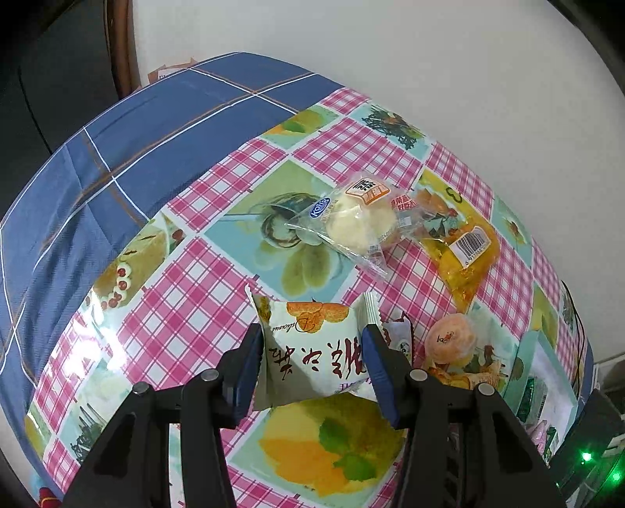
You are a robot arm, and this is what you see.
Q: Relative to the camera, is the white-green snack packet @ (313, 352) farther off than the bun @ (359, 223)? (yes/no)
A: no
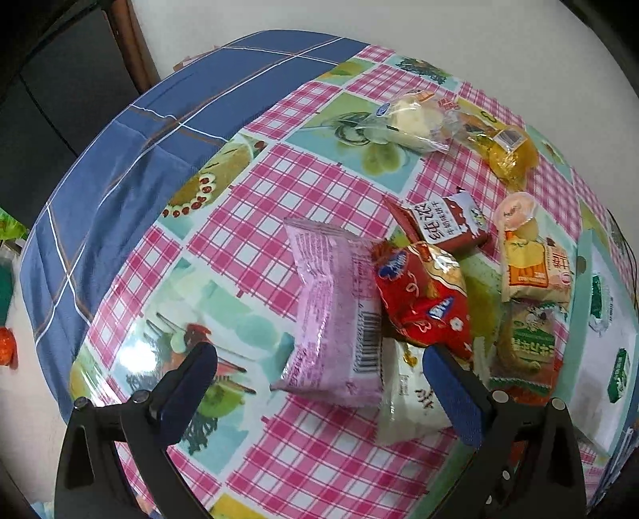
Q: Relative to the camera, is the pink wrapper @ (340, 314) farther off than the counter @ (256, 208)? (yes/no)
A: no
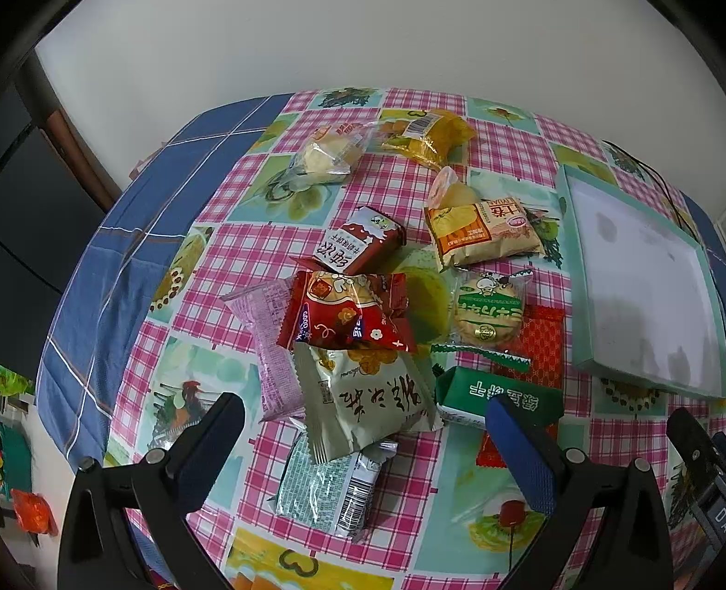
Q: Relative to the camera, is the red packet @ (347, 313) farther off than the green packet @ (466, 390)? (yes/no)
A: yes
